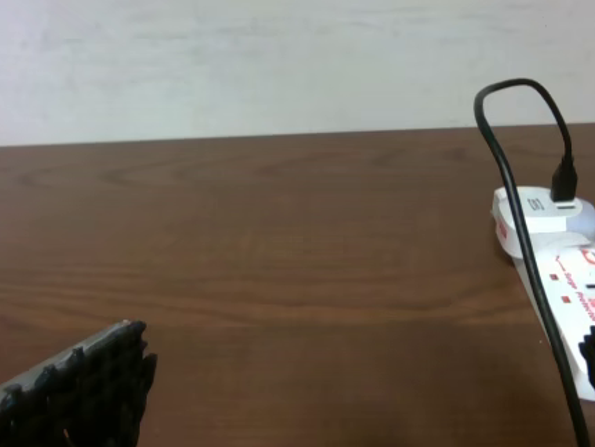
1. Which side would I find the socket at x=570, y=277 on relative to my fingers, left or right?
right
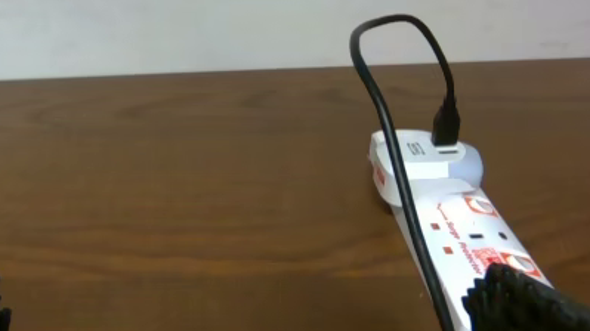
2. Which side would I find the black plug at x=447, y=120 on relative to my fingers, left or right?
right
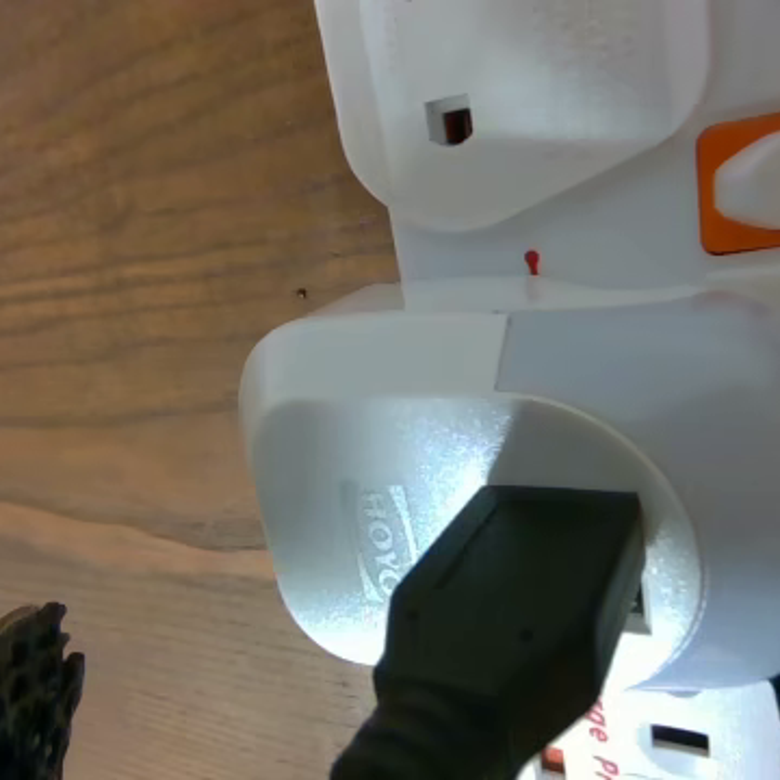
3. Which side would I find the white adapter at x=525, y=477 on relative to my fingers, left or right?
right
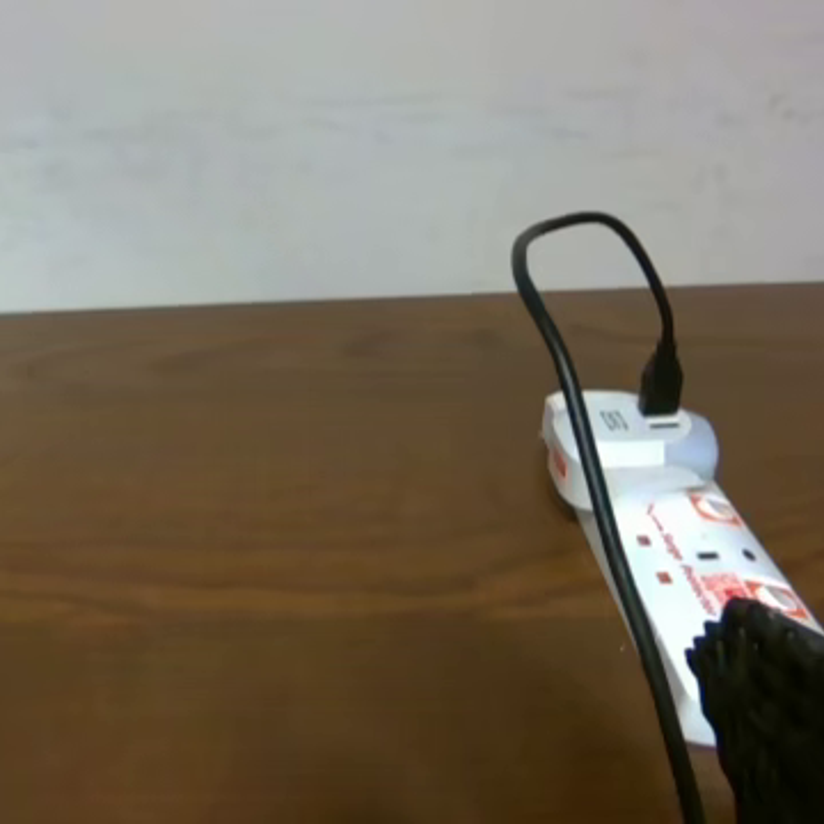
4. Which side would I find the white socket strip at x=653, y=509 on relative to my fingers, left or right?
right
